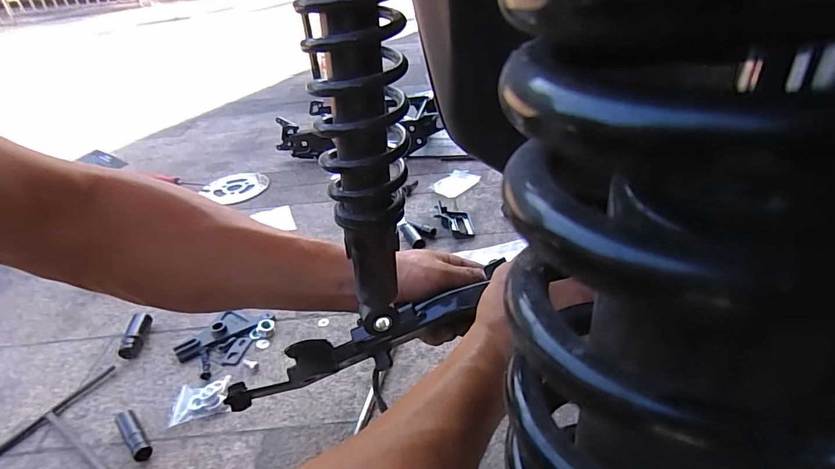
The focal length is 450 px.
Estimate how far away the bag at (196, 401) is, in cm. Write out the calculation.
Opposite edges: (168, 426), (231, 376)
Actual size ~ 10.9 cm
Apparent size = sqrt((231 - 168)**2 + (426 - 376)**2) = 80 px
Distance from the camera = focal length * actual size / apparent size = 450 * 10.9 / 80 = 61.3 cm
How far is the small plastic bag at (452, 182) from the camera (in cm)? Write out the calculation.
Opposite edges: (431, 187), (480, 176)
Actual size ~ 12.5 cm
Apparent size = sqrt((480 - 431)**2 + (187 - 176)**2) = 50 px
Distance from the camera = focal length * actual size / apparent size = 450 * 12.5 / 50 = 112.5 cm
